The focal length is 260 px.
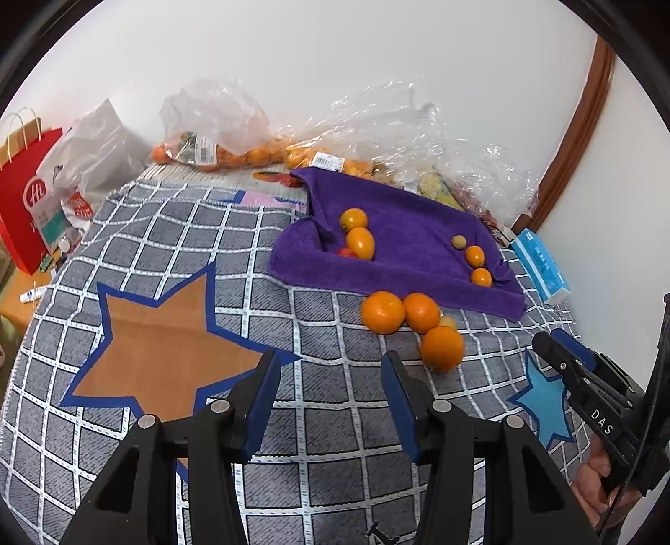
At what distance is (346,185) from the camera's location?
1.225 ft

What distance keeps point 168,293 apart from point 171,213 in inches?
4.56

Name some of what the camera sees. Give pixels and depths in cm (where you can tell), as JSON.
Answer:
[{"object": "purple towel-lined tray", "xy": [415, 247], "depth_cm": 35.0}, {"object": "red fruit", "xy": [347, 253]}, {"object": "yellowish fruit", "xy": [459, 242], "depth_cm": 37.5}, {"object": "blue tissue pack", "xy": [540, 266], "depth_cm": 38.6}, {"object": "yellow-green fruit", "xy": [448, 322]}, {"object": "red paper bag", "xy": [24, 196]}]

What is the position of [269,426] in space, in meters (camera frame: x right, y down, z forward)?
(-0.041, 0.090, 0.153)

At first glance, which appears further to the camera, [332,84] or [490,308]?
[332,84]

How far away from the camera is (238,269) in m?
0.232

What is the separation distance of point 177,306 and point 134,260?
3.27 inches

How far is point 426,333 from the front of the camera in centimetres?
22.3

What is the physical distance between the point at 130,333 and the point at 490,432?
238 millimetres

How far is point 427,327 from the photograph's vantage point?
0.762ft

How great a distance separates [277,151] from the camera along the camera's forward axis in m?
0.410

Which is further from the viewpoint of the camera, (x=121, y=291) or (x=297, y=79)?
(x=297, y=79)

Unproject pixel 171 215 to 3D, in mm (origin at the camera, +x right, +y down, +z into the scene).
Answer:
(-184, -88, 250)

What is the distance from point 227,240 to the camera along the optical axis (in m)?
0.260

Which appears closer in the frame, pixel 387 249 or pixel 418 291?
pixel 418 291

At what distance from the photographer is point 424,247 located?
35.7cm

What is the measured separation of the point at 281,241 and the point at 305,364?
0.116 meters

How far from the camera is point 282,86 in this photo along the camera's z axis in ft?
1.199
